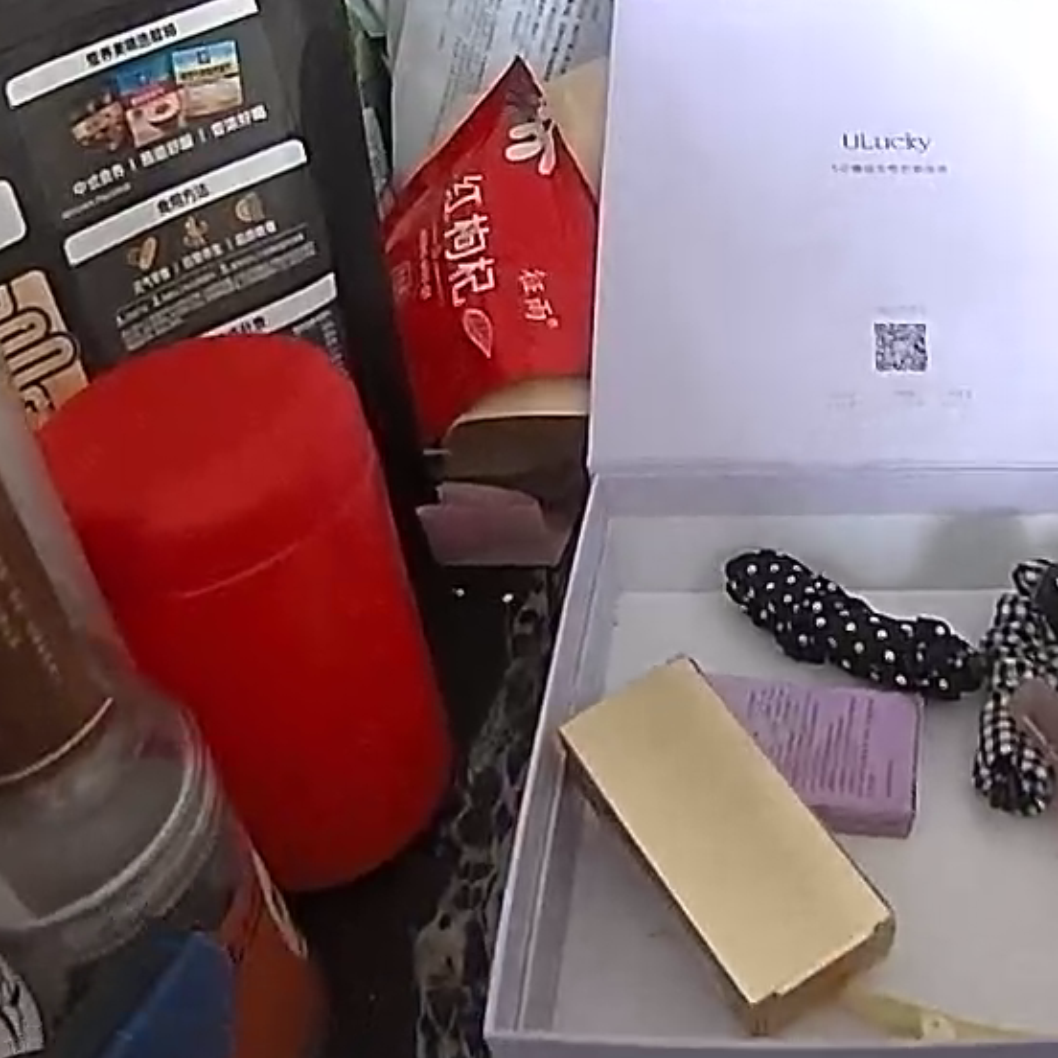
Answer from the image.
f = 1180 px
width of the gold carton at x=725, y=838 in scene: 4.3 centimetres
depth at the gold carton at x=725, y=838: 30.3 centimetres
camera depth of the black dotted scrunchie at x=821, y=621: 40.0 centimetres
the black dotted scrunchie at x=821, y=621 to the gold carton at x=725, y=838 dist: 11.6 centimetres
